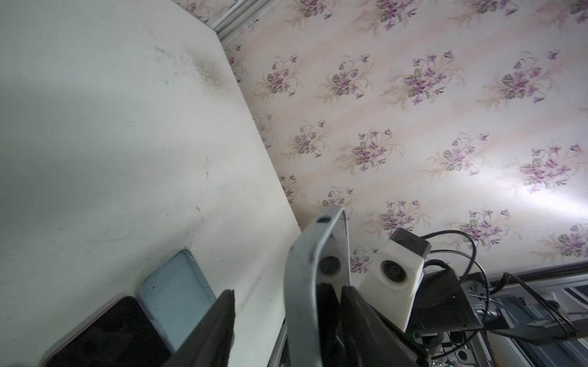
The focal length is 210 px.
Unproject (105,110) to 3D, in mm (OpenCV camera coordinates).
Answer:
(-228, -81, 255)

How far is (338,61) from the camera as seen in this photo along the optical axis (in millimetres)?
630

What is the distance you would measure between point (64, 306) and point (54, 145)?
0.459 ft

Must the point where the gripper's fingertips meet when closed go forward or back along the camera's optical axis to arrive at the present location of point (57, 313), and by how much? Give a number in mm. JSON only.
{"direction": "forward", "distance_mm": 72}

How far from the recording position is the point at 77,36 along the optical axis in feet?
0.84

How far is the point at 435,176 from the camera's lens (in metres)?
0.63

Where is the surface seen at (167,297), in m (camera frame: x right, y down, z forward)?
(-0.143, 0.127, 0.242)

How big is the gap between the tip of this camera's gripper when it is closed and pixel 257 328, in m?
0.33

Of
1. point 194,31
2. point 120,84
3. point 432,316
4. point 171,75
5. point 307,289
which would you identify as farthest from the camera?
point 194,31

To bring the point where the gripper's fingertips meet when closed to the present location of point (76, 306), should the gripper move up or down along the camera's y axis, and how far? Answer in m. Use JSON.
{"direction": "down", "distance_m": 0.050}

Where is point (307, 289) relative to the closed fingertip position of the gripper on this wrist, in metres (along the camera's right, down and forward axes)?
(0.007, -0.017, -0.026)

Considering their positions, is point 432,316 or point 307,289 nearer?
point 307,289

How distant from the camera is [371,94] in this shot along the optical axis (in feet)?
2.06

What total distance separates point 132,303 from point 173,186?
0.479ft

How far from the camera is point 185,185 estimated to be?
323 millimetres

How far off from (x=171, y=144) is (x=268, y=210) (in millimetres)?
274

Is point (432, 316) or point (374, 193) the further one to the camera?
point (374, 193)

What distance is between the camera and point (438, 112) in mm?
593

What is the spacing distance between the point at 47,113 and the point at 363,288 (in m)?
0.36

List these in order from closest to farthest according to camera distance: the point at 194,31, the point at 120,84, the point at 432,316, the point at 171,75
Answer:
the point at 432,316
the point at 120,84
the point at 171,75
the point at 194,31

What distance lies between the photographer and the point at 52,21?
9.33 inches

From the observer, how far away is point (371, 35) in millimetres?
594

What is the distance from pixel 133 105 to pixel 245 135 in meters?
0.29

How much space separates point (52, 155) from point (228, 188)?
0.25m

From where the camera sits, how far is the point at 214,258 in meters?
0.33

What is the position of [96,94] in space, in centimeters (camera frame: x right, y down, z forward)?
(-23.7, -9.9, 25.2)
